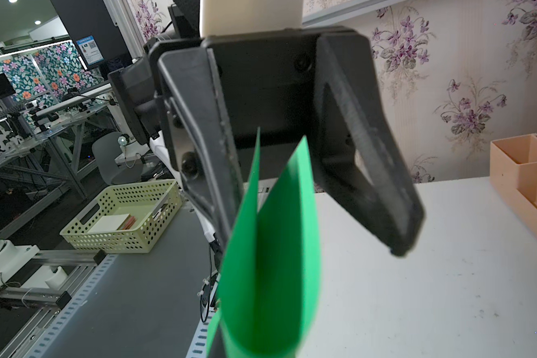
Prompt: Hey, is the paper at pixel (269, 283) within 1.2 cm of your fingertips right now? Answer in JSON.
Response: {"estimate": false}

